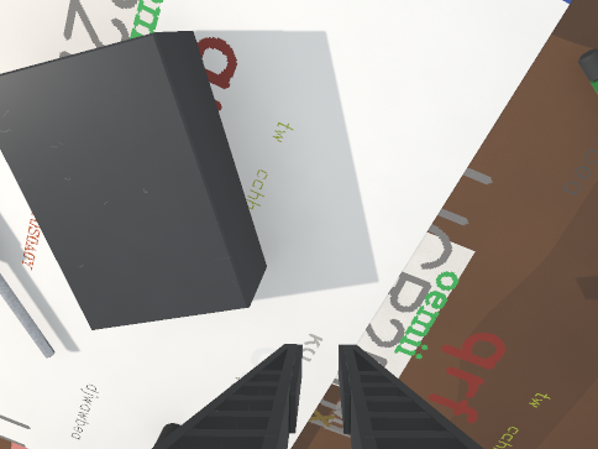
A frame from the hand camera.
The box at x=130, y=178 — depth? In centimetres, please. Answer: 17.3 centimetres
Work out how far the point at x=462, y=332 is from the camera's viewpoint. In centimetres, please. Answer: 22.2 centimetres
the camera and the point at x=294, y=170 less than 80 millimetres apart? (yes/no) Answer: no
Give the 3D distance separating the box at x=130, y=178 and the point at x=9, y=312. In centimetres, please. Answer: 14.4 centimetres
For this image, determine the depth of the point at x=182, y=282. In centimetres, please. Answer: 18.9 centimetres
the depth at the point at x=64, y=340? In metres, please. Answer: 0.261 metres
